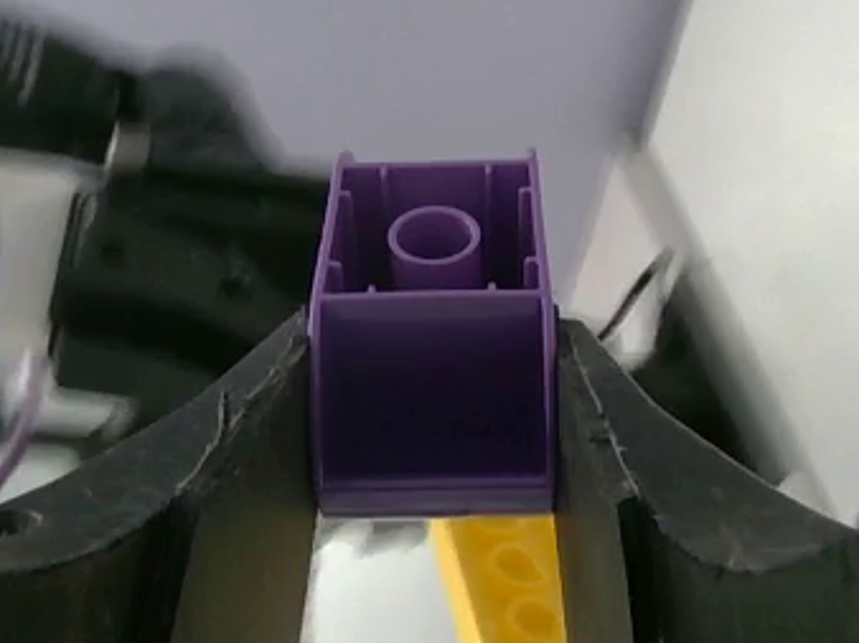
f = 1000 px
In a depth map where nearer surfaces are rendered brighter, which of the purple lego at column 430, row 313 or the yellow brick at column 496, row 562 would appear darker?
The yellow brick.
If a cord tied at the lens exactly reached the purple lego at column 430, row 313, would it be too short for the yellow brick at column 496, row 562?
Yes.
